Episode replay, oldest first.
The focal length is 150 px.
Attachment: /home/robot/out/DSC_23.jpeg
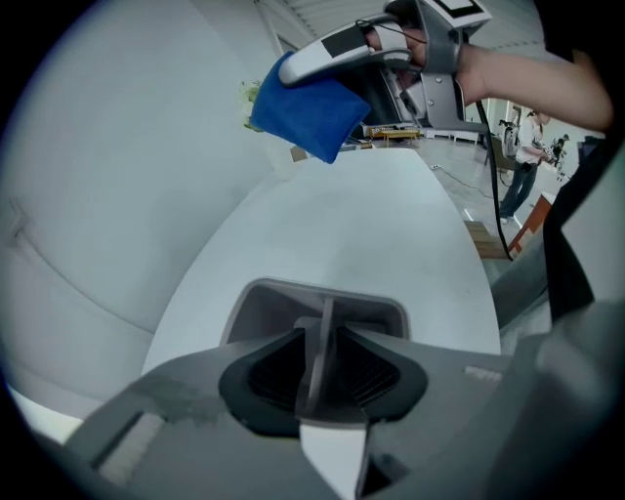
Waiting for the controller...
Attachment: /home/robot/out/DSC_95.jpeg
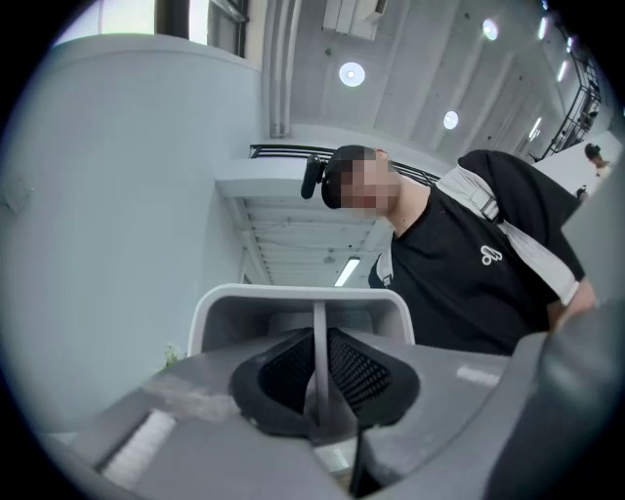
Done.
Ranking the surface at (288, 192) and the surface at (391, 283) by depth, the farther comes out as the surface at (288, 192).
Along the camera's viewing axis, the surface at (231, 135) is 118.0 cm out.
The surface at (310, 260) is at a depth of 272.3 cm.
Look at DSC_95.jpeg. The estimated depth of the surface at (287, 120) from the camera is 221.9 cm.
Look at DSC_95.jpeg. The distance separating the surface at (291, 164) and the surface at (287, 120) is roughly 189.6 cm.
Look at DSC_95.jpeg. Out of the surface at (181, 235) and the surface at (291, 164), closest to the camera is the surface at (181, 235).
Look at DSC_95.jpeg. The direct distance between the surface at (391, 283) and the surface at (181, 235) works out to 113.2 cm.
